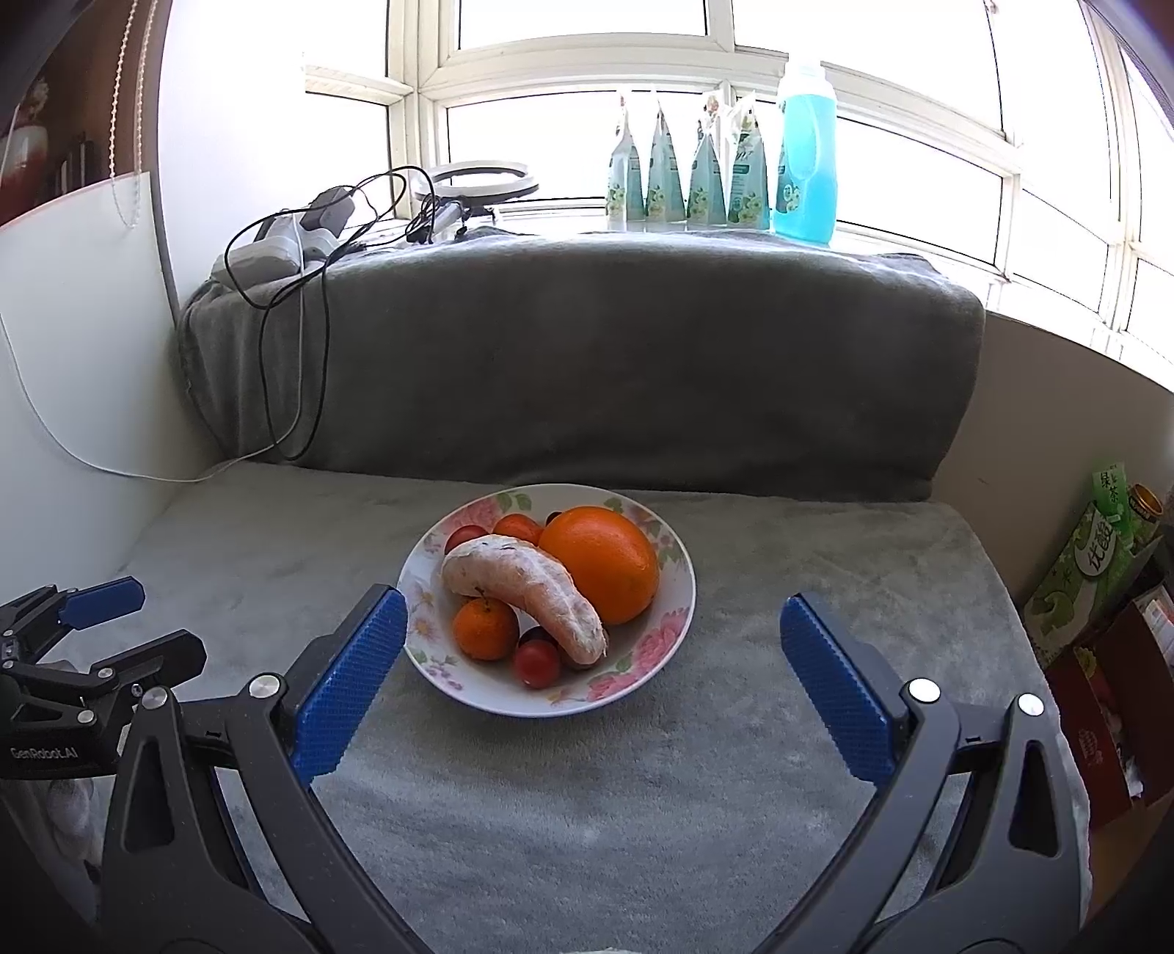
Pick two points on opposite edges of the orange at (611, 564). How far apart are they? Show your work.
Actual size ≈ 7.1 cm
Edge pixels: (566, 511), (648, 607)
Size in pixels = √((648 − 566)² + (607 − 511)²) = 126 px
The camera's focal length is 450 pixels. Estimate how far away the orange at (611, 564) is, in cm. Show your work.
Distance = focal length × actual size / size in pixels = 450 × 7.1 / 126 = 25.4 cm
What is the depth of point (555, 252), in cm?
30.0
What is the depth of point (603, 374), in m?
0.34
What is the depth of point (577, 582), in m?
0.23
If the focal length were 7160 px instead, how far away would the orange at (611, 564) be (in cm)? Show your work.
Distance = focal length × actual size / size in pixels = 7160 × 7.1 / 126 = 403.5 cm
